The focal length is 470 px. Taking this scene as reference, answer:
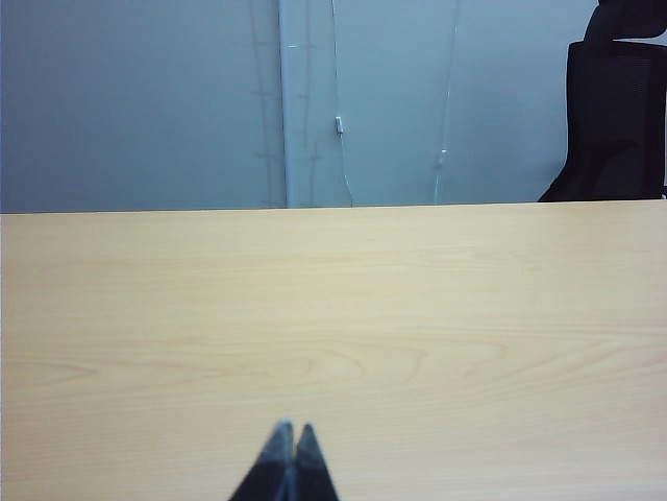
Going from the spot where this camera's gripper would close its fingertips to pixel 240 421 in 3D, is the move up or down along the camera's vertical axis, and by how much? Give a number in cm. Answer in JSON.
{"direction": "down", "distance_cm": 8.2}

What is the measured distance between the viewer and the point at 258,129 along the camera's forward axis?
1933mm

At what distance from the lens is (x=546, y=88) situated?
1935 millimetres

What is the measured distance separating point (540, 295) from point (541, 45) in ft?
5.606

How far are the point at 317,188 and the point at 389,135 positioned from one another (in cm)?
38.0

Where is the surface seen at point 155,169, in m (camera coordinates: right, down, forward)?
(-0.775, -0.341, 1.972)

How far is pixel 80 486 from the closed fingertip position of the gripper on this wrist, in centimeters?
26.5

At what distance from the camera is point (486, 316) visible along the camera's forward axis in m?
0.461

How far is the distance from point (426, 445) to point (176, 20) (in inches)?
72.49

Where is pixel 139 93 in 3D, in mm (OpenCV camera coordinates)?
(-782, -609, 1832)

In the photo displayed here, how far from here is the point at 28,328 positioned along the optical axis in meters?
0.441

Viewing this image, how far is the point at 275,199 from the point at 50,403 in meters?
1.755

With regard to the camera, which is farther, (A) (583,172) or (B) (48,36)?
(B) (48,36)

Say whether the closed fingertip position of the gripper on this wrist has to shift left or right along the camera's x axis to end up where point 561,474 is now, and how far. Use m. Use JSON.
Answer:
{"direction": "right", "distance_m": 0.146}

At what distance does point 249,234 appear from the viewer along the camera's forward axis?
25.56 inches

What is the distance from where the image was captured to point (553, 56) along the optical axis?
1884 mm

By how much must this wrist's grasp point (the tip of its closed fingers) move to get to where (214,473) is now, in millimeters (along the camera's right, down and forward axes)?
(-71, 101, 203)

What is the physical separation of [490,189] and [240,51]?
46.78 inches

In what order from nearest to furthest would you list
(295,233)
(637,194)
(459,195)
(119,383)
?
(119,383)
(295,233)
(637,194)
(459,195)

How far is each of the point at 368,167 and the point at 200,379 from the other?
68.23 inches

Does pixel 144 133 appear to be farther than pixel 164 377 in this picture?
Yes

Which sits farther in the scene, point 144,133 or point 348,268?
point 144,133

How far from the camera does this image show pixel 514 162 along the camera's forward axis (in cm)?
205.7

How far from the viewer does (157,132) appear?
1.904m

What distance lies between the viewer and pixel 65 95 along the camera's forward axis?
1.813 meters

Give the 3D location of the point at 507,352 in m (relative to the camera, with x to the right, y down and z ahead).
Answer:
(0.142, 0.087, 0.410)

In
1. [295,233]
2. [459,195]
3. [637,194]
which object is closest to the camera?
[295,233]
